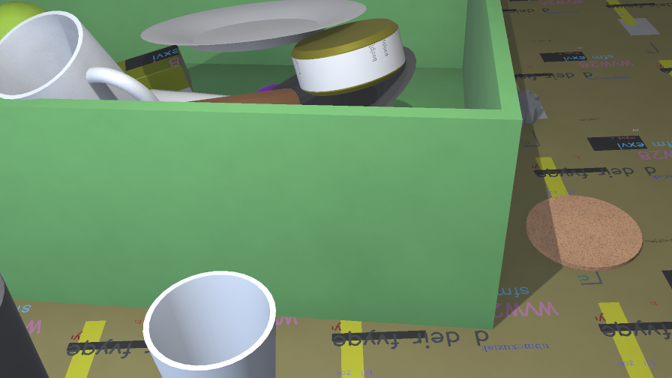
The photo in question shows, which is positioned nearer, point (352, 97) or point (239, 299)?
point (239, 299)

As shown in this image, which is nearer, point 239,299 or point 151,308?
point 151,308

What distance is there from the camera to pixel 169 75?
0.623 meters

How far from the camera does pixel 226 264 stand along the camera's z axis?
1.536ft

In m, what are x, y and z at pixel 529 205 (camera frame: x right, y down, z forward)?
(0.166, 0.014, 0.583)

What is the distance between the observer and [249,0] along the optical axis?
764mm

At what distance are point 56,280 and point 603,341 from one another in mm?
389

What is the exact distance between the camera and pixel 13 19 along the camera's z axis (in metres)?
0.517

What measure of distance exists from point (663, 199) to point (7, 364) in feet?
1.677

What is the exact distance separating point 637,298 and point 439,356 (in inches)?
6.13

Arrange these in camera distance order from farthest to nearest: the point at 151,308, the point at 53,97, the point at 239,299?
the point at 53,97 > the point at 239,299 > the point at 151,308

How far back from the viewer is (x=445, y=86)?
0.750 meters

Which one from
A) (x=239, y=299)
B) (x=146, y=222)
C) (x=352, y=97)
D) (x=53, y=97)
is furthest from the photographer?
(x=352, y=97)

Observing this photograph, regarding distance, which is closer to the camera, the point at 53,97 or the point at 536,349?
the point at 53,97

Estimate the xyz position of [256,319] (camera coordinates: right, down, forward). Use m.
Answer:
(-0.045, 0.074, 0.387)

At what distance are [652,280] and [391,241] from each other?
21.4cm

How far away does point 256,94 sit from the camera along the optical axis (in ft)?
1.786

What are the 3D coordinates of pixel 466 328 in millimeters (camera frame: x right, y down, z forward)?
(91, 98, 477)

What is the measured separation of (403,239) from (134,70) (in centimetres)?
33.1

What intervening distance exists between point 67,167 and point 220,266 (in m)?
0.119

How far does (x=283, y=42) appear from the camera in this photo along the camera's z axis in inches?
21.10

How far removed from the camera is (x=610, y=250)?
1.735ft

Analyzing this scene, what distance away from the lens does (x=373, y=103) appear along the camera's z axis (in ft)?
1.733
